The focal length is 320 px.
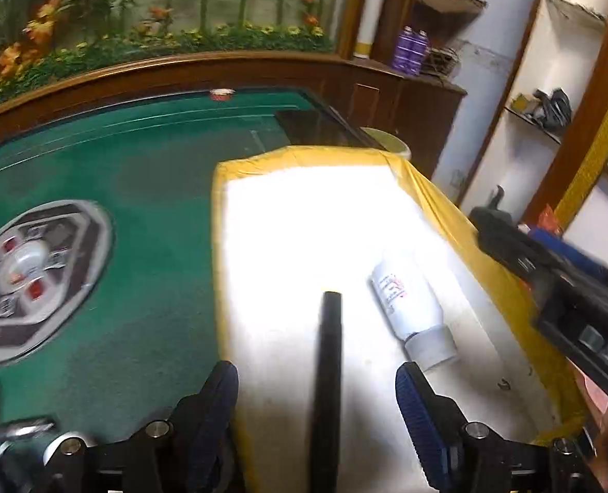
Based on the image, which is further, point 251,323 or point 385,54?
point 385,54

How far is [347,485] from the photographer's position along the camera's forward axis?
4.59 inches

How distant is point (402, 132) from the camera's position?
134.8cm

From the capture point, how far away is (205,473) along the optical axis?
0.061 m

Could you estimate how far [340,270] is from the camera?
0.218m

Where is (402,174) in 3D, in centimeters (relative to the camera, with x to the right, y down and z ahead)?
(9.3, -7.1, 29.0)

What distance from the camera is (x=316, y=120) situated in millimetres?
443

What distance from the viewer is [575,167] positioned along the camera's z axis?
2.492 ft

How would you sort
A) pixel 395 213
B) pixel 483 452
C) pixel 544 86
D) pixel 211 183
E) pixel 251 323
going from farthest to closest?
pixel 544 86
pixel 211 183
pixel 395 213
pixel 251 323
pixel 483 452

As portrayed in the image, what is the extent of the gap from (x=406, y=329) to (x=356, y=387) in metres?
0.044

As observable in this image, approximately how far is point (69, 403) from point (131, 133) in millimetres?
372

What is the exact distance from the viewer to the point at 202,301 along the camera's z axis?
7.67 inches

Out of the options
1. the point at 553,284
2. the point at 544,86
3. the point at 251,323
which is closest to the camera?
the point at 553,284

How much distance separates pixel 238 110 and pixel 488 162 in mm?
1025

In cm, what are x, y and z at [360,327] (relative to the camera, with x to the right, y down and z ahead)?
(3.4, 4.9, 18.5)

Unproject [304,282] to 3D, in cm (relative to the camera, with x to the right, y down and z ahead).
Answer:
(0.0, 2.4, 20.8)

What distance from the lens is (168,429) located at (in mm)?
67

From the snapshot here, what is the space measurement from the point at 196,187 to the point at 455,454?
292 millimetres

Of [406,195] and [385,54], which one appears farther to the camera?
[385,54]

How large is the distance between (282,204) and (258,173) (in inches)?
1.48

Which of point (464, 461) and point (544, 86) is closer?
point (464, 461)

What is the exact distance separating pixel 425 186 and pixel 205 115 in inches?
13.34

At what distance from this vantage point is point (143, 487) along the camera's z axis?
0.046 m
